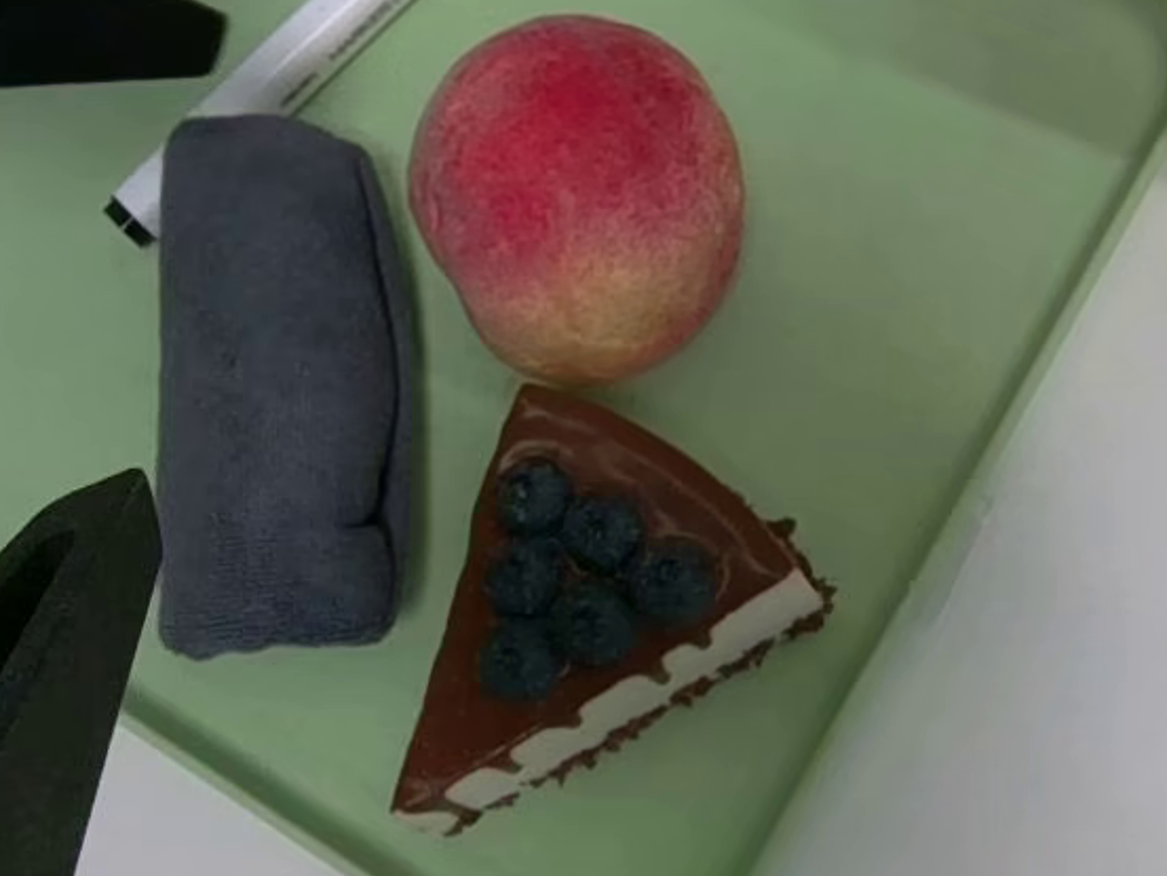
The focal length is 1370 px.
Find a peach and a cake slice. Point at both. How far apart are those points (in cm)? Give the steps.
Peach: pixel (579, 165), depth ≈ 26.1 cm
Cake slice: pixel (636, 587), depth ≈ 25.9 cm
Difference across the image ≈ 8.1 cm
Depth difference = 26.1 - 25.9 = 0.2 cm
Distance = √(difference across the image² + depth difference²) = √(8.1² + 0.2²) = 8.1 cm
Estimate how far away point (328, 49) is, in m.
0.353
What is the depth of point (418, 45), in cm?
35.8
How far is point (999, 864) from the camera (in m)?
0.281
